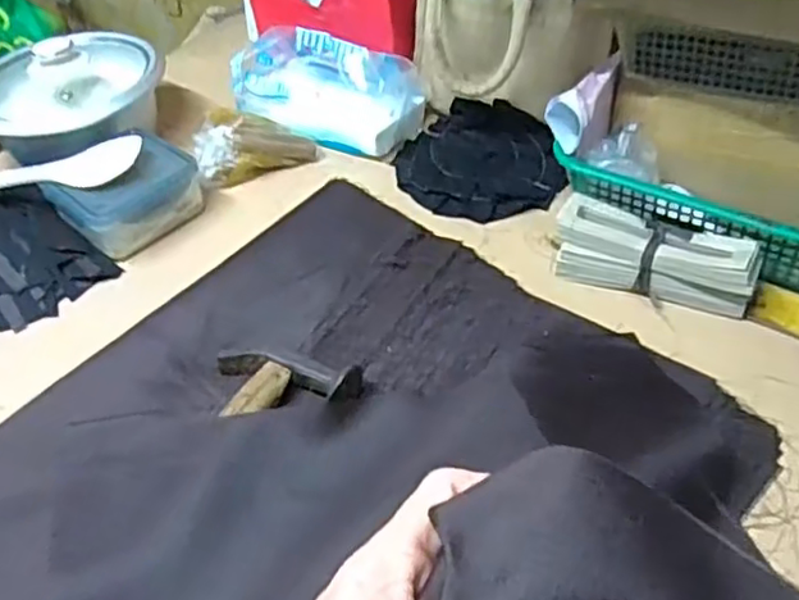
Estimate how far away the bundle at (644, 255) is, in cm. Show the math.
Edge pixels: (556, 231), (756, 286)
Physical size ≈ 18.0 cm
Size in the image = √((756 − 556)² + (286 − 231)²) = 207 px
Focal length ≈ 760 px
Depth = focal length × physical size / size in the image = 760 × 18.0 / 207 = 66.1 cm
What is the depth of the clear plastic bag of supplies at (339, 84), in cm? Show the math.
Edge pixels: (232, 59), (424, 120)
Physical size ≈ 23.4 cm
Size in the image = √((424 − 232)² + (120 − 59)²) = 201 px
Depth = focal length × physical size / size in the image = 760 × 23.4 / 201 = 88.5 cm
